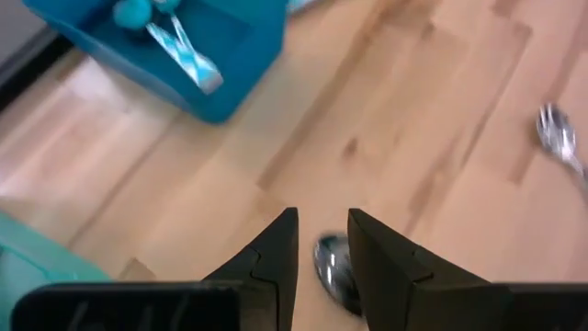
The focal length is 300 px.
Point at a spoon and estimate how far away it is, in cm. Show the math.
Location: (332, 247)
Opposite edges: (327, 235), (341, 304)
Span in pixels = √((341 − 327)² + (304 − 235)²) = 70 px
True span ≈ 4.8 cm
Depth = focal length × true span ÷ span in pixels = 300 × 4.8 ÷ 70 = 20.6 cm
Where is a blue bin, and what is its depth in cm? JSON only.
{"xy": [233, 28], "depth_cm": 28.2}
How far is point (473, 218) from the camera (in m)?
0.223
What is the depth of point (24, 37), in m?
0.274
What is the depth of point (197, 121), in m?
0.255
